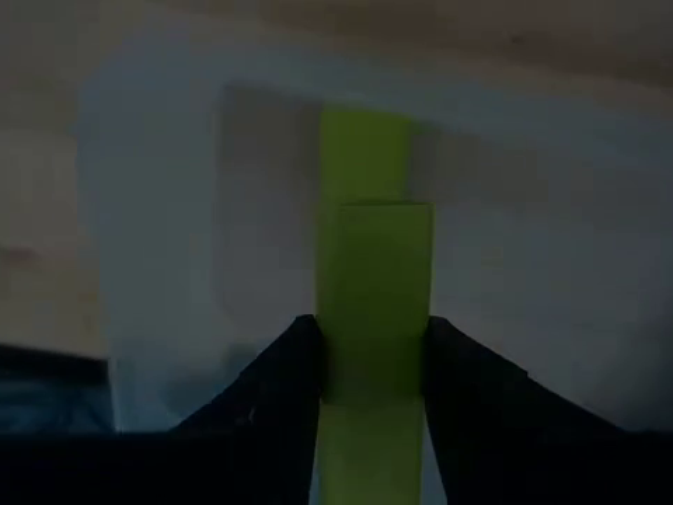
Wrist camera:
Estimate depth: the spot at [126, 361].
20.8 centimeters.
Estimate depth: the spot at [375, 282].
9.0 centimeters.
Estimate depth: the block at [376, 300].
9.0 centimeters.
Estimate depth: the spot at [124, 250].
17.2 centimeters.
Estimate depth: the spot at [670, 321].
17.1 centimeters.
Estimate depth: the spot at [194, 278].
17.7 centimeters.
